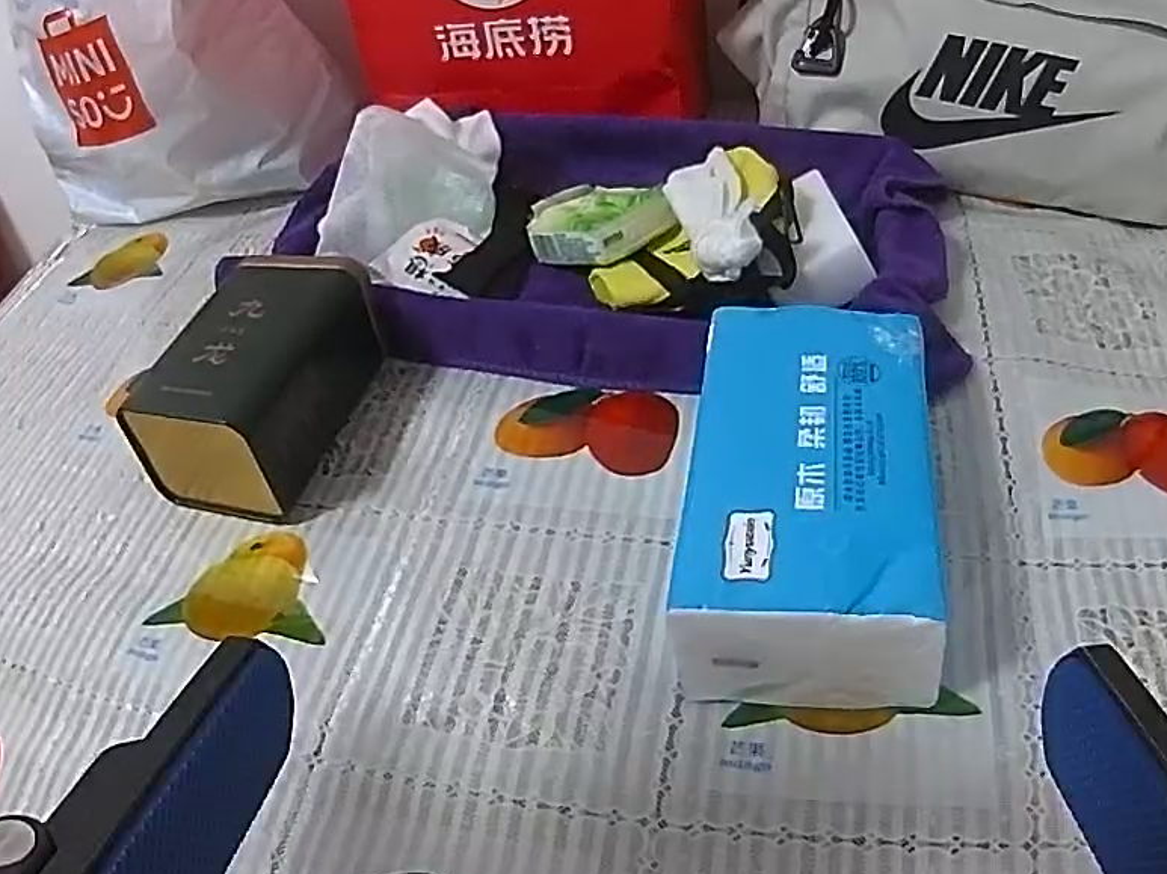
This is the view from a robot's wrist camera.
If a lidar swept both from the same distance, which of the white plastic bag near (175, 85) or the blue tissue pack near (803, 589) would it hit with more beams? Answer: the white plastic bag
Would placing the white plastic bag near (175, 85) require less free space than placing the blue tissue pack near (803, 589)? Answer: no
